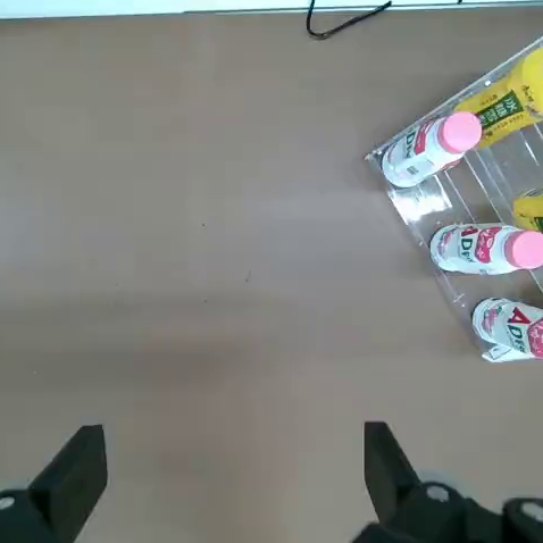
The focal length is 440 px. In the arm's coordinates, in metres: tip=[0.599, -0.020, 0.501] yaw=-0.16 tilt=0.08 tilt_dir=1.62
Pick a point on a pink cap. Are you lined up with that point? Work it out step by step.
Pink cap: at (459, 133)
Going straight down, the gripper lands at: (263, 295)
Offset right in the image: about 0.201 m
Offset up in the image: about 0.180 m
Image right, in the arm's axes = (cos(yaw), sin(yaw)) = (cos(-0.16), sin(-0.16)) = (0.987, -0.159)
Image up, in the arm's axes = (-sin(yaw), cos(yaw)) = (0.159, 0.987)
Move = offset right * image right + offset up * image up = 0.201 * (0.987, -0.159) + 0.180 * (0.159, 0.987) = (0.227, 0.146) m
Target = tip + move = (0.599, -0.020) + (0.227, 0.146) = (0.826, 0.126) m
Length of the move = sqrt(0.227^2 + 0.146^2) = 0.270 m
Lined up (within 0.02 m)? 0.270 >= 0.02, so no
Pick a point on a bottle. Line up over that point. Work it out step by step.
Bottle: at (432, 148)
Going straight down, the gripper lands at: (263, 295)
Offset right in the image: about 0.184 m
Offset up in the image: about 0.172 m
Image right, in the arm's axes = (cos(yaw), sin(yaw)) = (cos(-0.16), sin(-0.16)) = (0.987, -0.159)
Image up, in the arm's axes = (-sin(yaw), cos(yaw)) = (0.159, 0.987)
Move = offset right * image right + offset up * image up = 0.184 * (0.987, -0.159) + 0.172 * (0.159, 0.987) = (0.209, 0.141) m
Target = tip + move = (0.599, -0.020) + (0.209, 0.141) = (0.808, 0.121) m
Length of the move = sqrt(0.209^2 + 0.141^2) = 0.252 m
Lined up already (within 0.02 m)? 0.252 >= 0.02, so no
